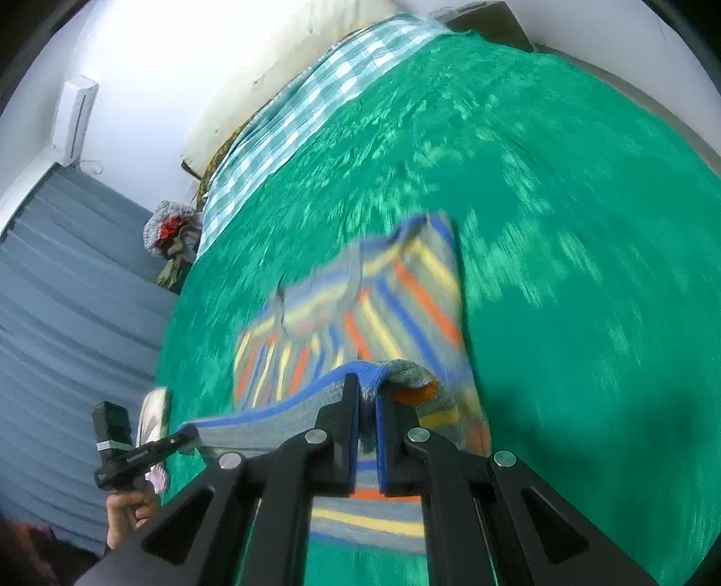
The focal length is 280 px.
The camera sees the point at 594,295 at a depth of 13.2 cm.
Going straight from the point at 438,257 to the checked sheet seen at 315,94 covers 115.4 cm.
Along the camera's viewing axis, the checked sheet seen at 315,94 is 92.1 cm out.
